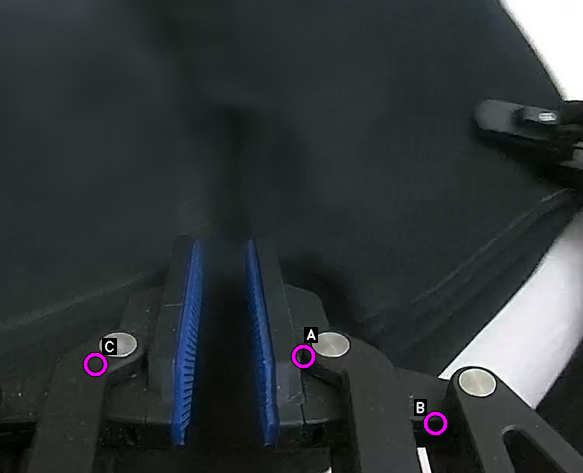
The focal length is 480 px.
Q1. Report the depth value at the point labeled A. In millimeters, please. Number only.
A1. 82

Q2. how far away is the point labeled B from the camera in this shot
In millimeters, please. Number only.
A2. 75

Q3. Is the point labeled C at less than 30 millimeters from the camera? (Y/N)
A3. N

